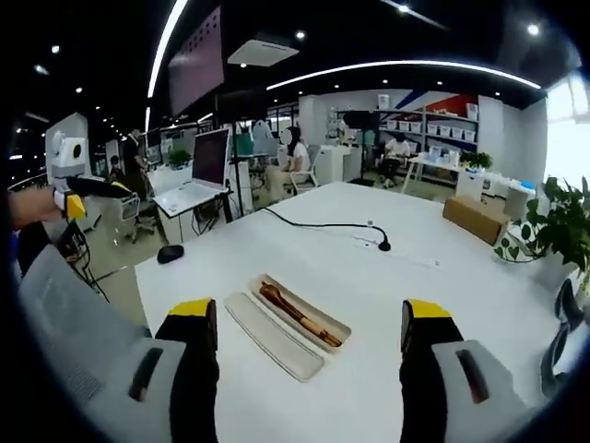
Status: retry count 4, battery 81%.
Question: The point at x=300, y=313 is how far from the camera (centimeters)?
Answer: 33.2

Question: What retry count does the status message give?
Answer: The retry count is 4.

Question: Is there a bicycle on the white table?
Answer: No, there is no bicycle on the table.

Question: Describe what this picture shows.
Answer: A wide-angle view of an office shows a white table with a long narrow open case holding brown items, a black mouse, a cable and a plant, with people and desks in the background.

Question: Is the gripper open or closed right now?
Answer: The gripper is open.

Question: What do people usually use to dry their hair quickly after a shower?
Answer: A hair dryer

